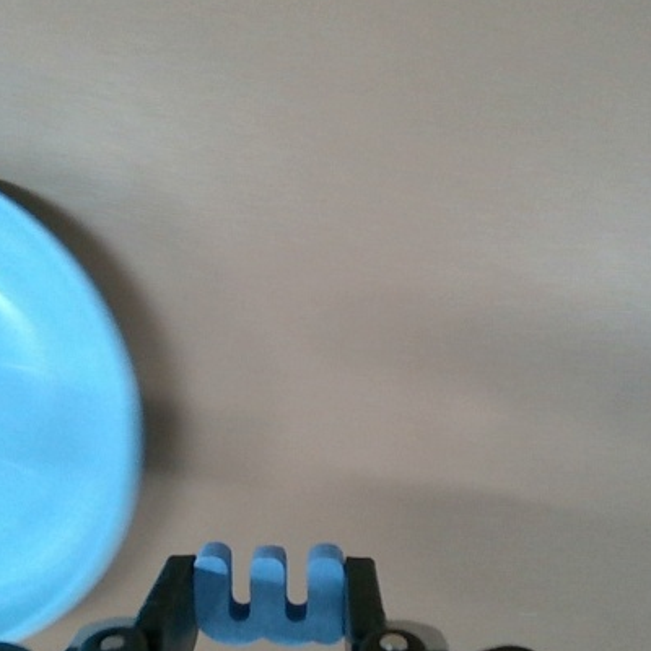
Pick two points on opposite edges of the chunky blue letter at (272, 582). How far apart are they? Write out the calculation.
True size ≈ 2.2 cm
Edges: (272, 546), (272, 642)
Size in pixels = 642 - 546 = 96 px
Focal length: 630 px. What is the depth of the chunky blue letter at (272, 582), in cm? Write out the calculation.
Distance from the camera = focal length · true size / size in pixels = 630 · 2.2 / 96 = 14.4 cm
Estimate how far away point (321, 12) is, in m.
0.224
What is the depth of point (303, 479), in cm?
25.9
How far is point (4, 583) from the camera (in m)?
0.263
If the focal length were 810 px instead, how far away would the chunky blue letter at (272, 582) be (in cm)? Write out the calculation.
Distance from the camera = focal length · true size / size in pixels = 810 · 2.2 / 96 = 18.6 cm
